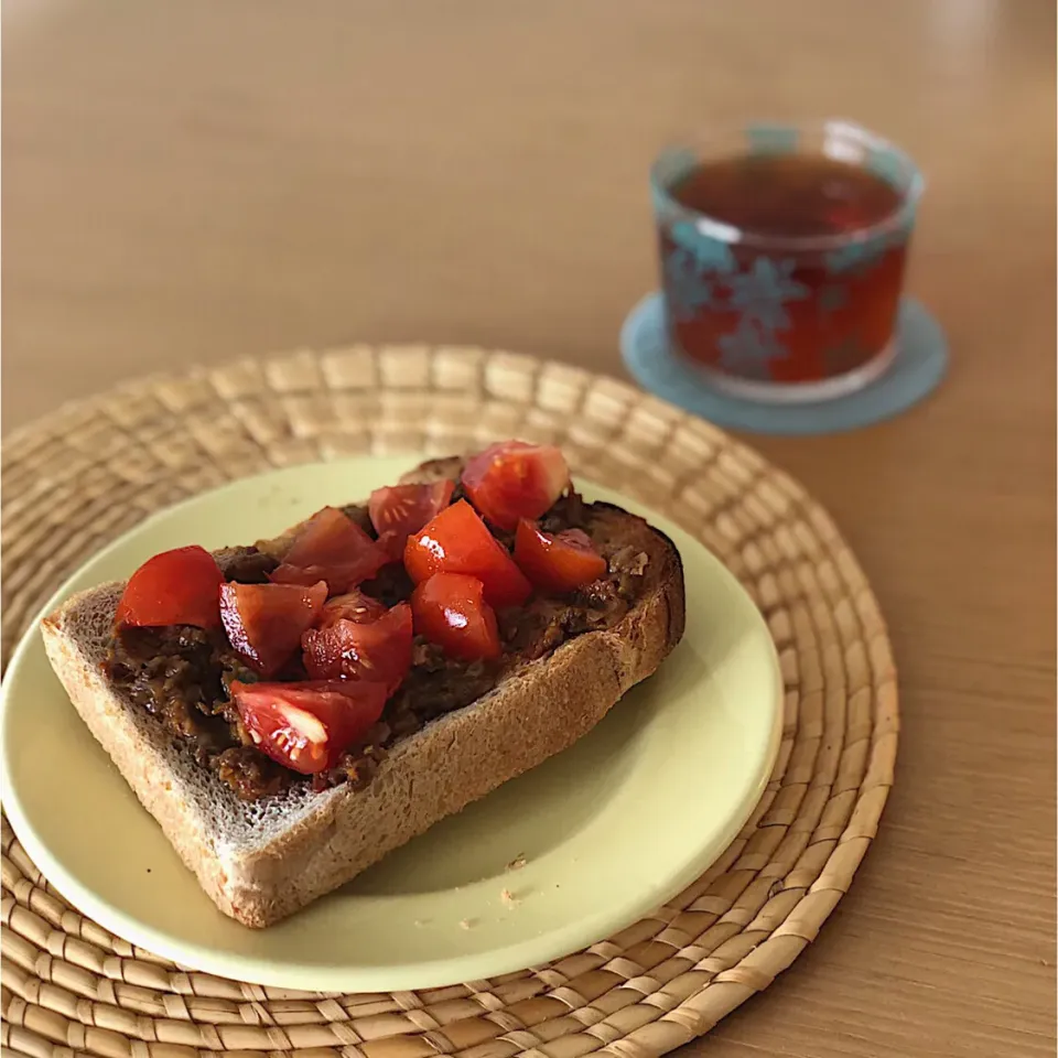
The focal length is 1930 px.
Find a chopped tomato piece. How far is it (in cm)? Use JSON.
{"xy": [308, 719], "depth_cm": 40.3}
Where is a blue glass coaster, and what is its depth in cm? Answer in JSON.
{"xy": [799, 417], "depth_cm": 55.5}
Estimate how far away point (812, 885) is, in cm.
41.4
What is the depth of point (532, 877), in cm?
40.1
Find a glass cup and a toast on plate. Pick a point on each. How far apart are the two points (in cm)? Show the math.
Glass cup: pixel (785, 261), depth ≈ 52.4 cm
Toast on plate: pixel (364, 667), depth ≈ 41.3 cm
Offset across the image ≈ 14.6 cm
Depth offset = 52.4 - 41.3 = 11.1 cm
Straight-line distance = √(offset across the image² + depth offset²) = √(14.6² + 11.1²) = 18.3 cm
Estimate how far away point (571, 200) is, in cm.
67.3
